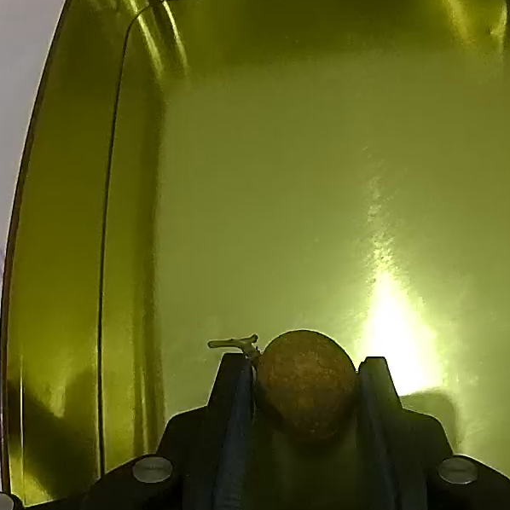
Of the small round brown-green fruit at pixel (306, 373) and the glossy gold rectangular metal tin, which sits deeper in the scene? The glossy gold rectangular metal tin, it's more distant.
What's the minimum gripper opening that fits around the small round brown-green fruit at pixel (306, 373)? I'd say 21mm.
